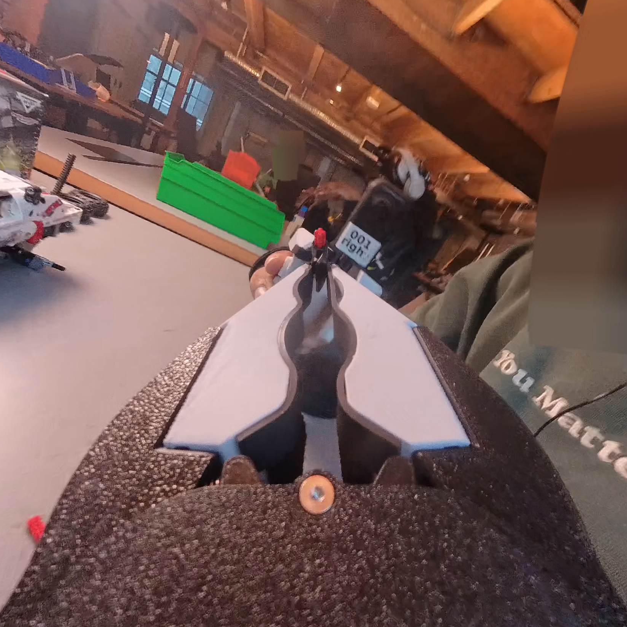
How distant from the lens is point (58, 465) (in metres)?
0.18

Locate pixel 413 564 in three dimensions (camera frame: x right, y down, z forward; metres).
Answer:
(0.015, 0.036, 0.045)

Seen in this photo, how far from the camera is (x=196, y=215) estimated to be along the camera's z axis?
2.325ft

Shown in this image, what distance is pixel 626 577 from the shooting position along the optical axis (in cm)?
15.6

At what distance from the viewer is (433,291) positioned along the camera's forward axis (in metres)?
3.48

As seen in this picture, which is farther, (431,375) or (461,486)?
(431,375)

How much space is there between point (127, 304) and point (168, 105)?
5.57 metres

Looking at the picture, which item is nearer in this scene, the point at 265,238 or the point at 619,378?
the point at 619,378

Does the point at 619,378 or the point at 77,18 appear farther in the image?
the point at 77,18

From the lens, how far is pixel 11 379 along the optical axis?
0.693ft

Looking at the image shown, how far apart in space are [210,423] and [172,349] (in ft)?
0.91

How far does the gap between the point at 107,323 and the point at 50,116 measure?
12.506ft

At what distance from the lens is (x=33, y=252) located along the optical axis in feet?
1.14

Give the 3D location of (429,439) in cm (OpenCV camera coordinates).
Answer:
(2.5, 2.7, 6.6)

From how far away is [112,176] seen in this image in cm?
67.7

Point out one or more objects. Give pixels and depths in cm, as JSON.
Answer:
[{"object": "white lego truck model", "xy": [4, 212], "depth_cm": 25.8}, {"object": "grey table", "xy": [99, 331], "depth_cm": 29.0}]

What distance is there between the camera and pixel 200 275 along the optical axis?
1.702ft

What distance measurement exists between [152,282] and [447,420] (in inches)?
16.99
